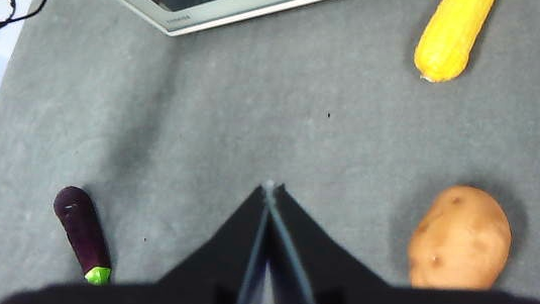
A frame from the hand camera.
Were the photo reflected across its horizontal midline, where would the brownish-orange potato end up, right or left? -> right
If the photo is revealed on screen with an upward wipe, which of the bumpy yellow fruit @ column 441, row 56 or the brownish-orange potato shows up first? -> the brownish-orange potato
